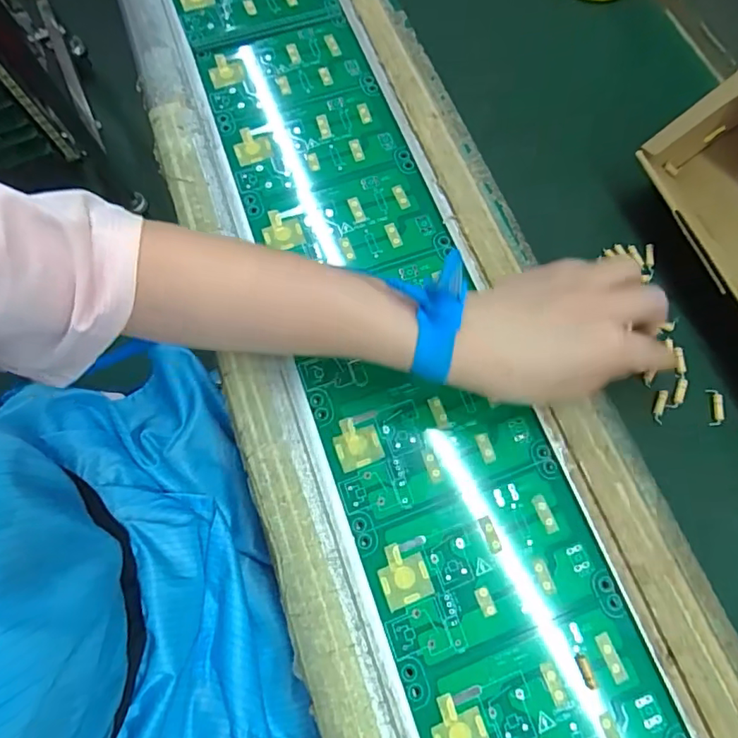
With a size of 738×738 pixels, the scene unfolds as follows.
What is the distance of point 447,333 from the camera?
268 mm

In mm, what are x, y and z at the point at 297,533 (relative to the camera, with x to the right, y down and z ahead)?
(-42, 97, 313)

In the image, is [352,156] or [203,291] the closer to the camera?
[203,291]

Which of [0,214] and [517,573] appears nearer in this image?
[0,214]

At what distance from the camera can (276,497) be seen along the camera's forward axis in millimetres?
319

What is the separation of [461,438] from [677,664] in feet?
0.567

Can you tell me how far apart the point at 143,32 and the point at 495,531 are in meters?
0.500

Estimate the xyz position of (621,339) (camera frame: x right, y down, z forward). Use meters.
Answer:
(0.136, -0.016, 0.269)

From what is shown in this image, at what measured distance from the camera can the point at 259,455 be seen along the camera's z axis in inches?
12.89

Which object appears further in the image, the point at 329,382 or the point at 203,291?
the point at 329,382

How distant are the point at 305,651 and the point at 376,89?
42.3 cm

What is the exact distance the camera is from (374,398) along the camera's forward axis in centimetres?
34.7

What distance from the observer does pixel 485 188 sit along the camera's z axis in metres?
0.383

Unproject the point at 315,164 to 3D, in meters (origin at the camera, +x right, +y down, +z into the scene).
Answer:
(-0.042, -0.165, 0.413)

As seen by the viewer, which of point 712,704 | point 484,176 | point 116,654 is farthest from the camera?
point 484,176

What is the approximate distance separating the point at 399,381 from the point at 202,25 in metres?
0.372

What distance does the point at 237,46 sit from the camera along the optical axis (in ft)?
1.493

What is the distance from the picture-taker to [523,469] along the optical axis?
1.079 ft

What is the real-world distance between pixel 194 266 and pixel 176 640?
0.275 metres

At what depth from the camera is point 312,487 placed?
32.3cm

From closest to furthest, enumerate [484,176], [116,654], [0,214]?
[0,214]
[116,654]
[484,176]

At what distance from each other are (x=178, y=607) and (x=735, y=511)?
38.8 centimetres

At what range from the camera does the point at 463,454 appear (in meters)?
0.334
